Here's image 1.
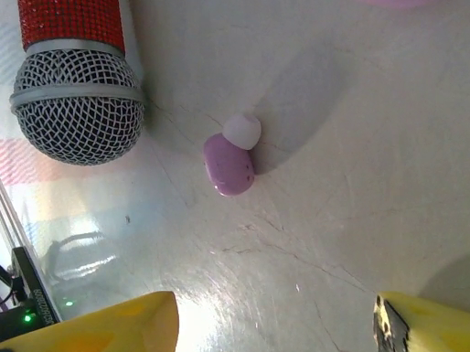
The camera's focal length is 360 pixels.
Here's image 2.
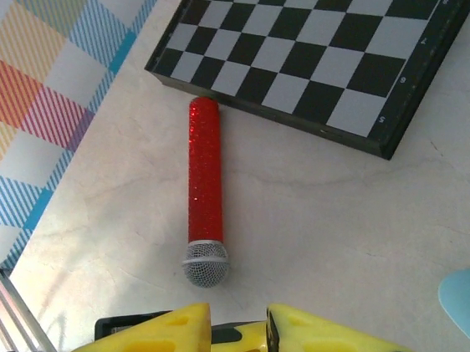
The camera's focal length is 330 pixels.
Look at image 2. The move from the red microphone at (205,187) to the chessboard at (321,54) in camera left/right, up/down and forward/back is 12.3 cm to the right, 13.7 cm up and 3.7 cm back.
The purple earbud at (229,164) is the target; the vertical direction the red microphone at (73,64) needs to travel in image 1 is down.
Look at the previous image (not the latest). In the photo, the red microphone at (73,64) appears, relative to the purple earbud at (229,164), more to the left.
